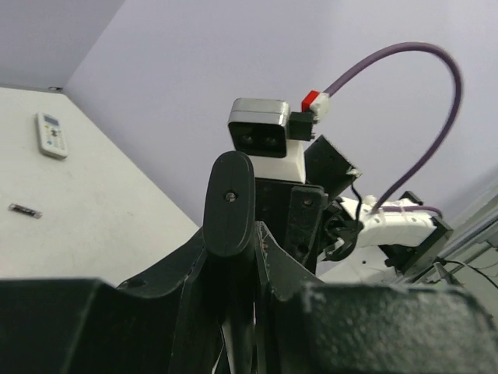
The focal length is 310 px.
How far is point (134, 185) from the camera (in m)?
0.75
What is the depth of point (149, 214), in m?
0.71
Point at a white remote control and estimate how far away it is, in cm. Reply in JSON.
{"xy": [52, 143], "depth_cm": 59.9}
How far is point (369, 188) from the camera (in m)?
0.80
